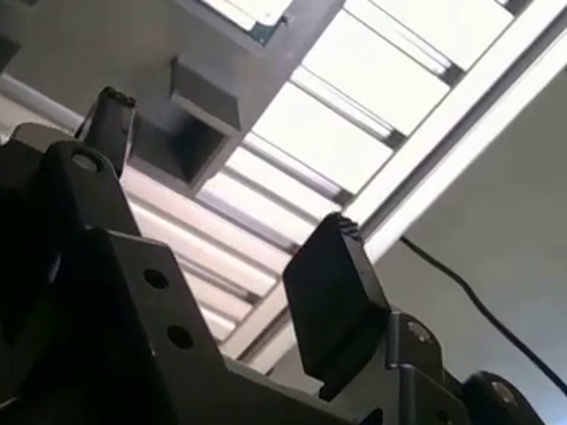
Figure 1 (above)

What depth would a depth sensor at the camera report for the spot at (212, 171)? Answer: 267 mm
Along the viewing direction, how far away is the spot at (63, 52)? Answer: 268 mm
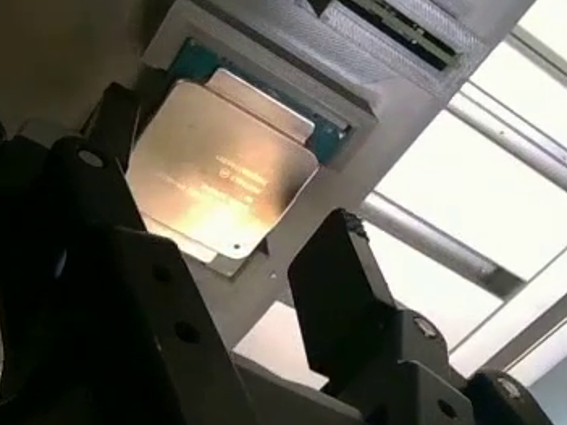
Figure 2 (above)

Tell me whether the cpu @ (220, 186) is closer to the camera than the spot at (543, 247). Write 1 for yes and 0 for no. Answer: 1
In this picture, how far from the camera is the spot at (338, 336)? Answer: 136 mm
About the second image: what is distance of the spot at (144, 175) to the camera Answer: 156 mm
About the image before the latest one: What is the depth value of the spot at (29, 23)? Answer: 259 mm
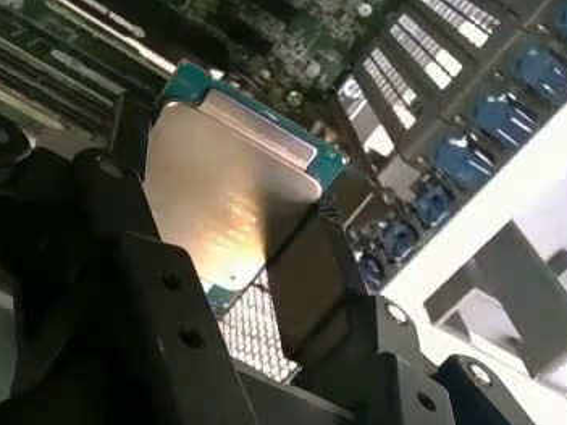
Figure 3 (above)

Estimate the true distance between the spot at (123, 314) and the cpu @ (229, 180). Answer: 67 mm
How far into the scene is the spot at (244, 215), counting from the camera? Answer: 148 mm
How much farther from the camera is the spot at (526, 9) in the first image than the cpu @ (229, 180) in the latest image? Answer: 151 mm
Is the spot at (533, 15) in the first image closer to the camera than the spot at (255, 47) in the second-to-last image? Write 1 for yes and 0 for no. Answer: 0
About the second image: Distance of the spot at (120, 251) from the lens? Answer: 86 mm
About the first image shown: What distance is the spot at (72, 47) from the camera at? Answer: 268 mm
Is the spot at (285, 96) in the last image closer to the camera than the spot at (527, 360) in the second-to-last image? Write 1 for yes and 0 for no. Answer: 0
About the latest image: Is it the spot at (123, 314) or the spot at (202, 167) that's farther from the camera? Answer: the spot at (202, 167)
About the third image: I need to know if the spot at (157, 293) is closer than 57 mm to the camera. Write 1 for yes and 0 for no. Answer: 0
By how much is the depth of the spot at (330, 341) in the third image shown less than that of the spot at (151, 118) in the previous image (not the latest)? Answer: 30 mm
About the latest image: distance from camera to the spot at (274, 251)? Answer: 154 mm
